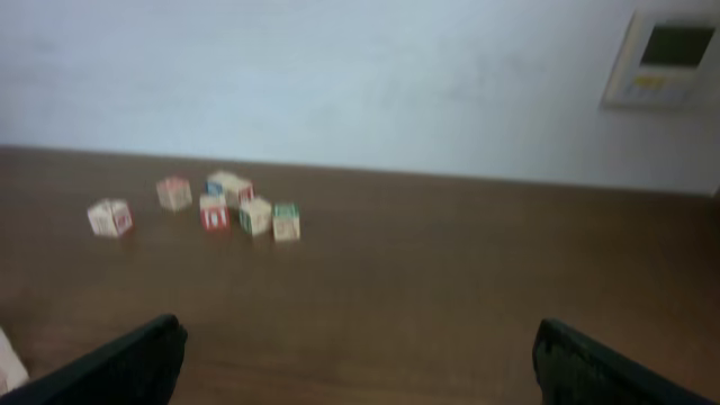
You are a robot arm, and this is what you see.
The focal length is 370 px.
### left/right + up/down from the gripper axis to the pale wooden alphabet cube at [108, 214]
It's 28.4 cm left and 11.3 cm down.

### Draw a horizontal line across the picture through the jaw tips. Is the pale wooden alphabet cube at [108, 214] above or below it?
In the picture, the pale wooden alphabet cube at [108, 214] is above the jaw tips.

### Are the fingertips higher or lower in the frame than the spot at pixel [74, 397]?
In the frame, the fingertips appear higher than the spot at pixel [74, 397].

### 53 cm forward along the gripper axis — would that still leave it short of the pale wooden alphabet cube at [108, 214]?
no

